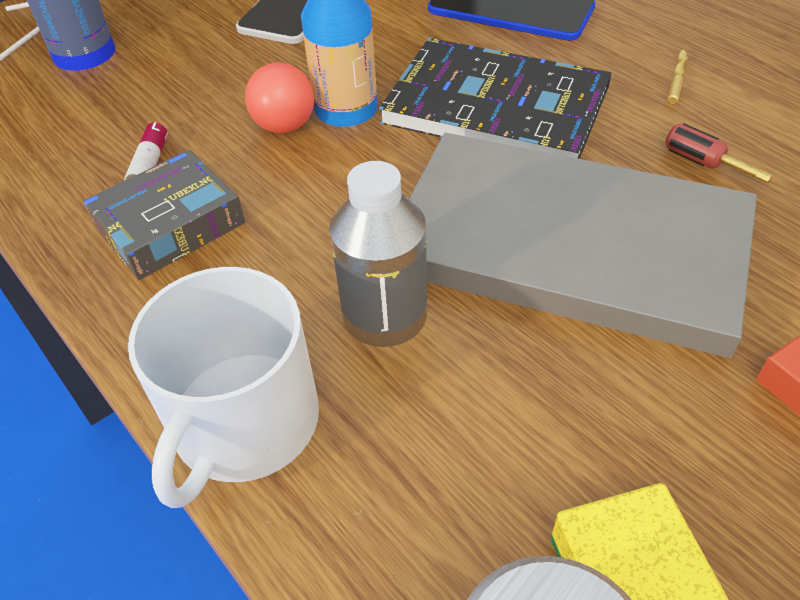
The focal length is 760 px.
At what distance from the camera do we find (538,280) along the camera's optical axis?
0.504 metres

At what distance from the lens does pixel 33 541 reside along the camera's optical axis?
125.5cm

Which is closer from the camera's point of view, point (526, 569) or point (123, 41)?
point (526, 569)

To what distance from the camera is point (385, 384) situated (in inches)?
18.99

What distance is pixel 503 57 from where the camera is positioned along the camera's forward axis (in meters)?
0.686

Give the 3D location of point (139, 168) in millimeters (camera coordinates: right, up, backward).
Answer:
(-205, 104, -601)

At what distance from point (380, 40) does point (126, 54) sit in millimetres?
247

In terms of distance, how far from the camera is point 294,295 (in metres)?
0.533

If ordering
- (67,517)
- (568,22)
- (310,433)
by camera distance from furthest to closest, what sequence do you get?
(67,517), (568,22), (310,433)

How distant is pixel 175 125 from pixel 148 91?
0.063 meters

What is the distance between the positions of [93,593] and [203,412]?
3.226 ft

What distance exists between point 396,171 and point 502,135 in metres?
0.210

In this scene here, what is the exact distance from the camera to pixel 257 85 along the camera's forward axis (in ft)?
2.010

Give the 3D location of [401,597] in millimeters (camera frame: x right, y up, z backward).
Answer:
(1, -154, -396)

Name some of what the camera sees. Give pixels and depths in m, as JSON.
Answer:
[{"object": "book", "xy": [497, 98], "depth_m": 0.647}, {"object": "battery", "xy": [148, 149], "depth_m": 0.617}]

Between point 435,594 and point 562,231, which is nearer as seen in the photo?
point 435,594

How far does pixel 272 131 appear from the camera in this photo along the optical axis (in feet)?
2.092

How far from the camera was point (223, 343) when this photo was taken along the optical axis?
0.481m
